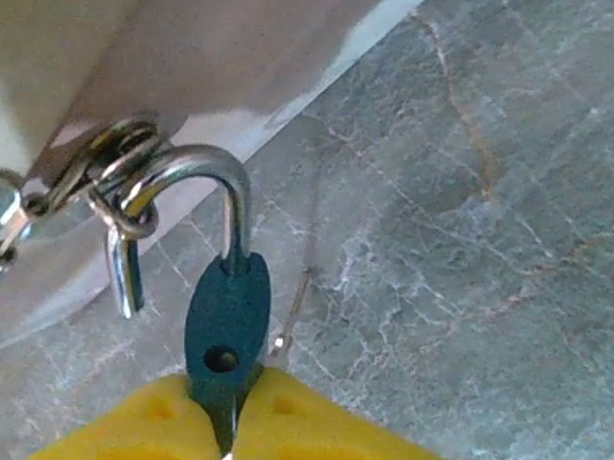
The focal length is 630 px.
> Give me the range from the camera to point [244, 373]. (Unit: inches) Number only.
3.4
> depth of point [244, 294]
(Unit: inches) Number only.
3.7
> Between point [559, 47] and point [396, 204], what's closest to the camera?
point [559, 47]
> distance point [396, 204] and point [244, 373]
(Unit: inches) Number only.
1.8
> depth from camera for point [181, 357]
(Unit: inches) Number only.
6.6
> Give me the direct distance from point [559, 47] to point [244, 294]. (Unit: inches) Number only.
2.3
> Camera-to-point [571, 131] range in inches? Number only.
3.9
